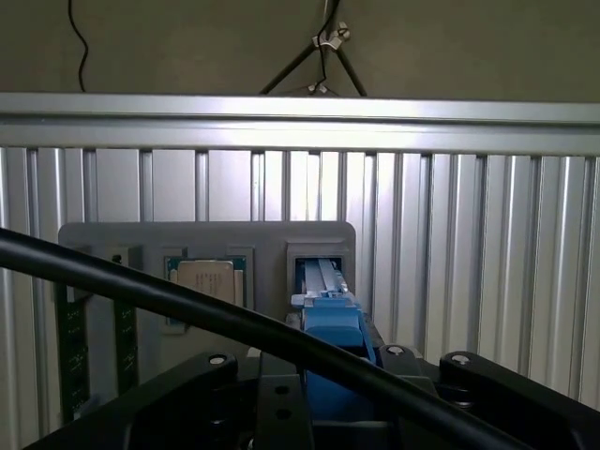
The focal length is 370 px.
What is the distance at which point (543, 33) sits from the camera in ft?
3.691

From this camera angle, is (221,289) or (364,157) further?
(364,157)

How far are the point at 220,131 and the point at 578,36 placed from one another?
1.369 m

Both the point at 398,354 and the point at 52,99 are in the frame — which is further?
the point at 52,99

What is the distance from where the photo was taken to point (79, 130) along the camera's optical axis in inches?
10.09

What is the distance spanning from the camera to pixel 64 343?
241 millimetres

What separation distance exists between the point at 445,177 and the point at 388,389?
0.218m

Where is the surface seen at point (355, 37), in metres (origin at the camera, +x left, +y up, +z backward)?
(-0.169, 0.580, -1.106)

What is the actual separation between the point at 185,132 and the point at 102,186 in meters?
0.069

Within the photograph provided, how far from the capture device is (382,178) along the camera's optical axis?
0.264 meters

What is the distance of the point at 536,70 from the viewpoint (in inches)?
44.25

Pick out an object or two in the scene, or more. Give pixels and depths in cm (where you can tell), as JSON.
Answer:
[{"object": "small silver square chip", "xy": [205, 280], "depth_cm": 24.2}, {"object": "black cable", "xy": [187, 305]}]

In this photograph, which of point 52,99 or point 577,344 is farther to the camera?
point 577,344

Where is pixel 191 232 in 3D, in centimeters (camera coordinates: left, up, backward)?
(7.4, -0.3, -25.3)

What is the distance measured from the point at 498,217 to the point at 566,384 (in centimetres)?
14.0

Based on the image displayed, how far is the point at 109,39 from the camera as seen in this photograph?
106.9 centimetres

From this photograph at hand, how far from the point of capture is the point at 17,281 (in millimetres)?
263

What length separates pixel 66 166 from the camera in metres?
0.257
